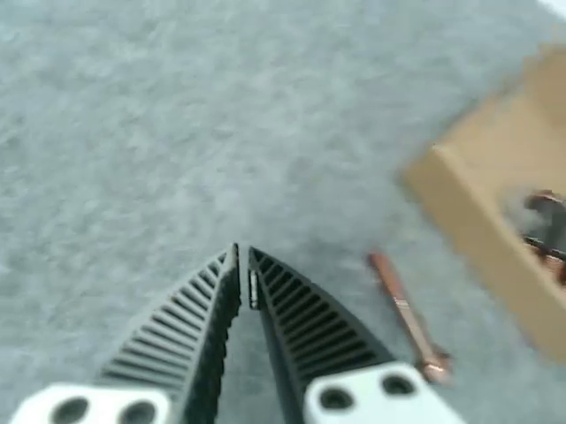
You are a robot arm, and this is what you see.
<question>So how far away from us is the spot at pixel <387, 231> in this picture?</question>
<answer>I'd say 9.1 in.</answer>
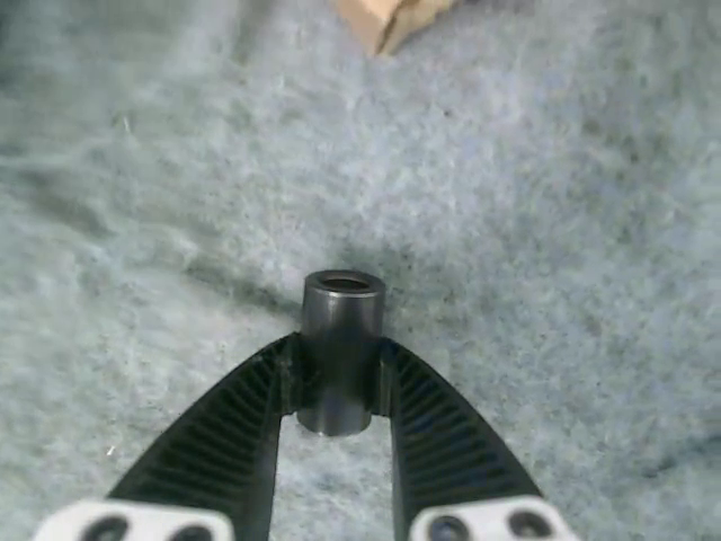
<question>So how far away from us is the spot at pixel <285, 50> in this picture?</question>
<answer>I'd say 4.5 in.</answer>
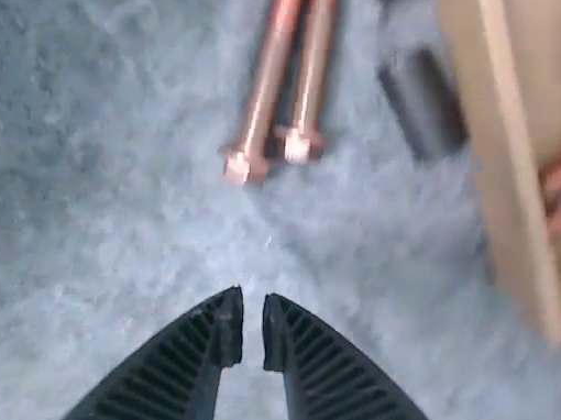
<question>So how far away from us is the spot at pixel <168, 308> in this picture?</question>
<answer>I'd say 7.3 in.</answer>
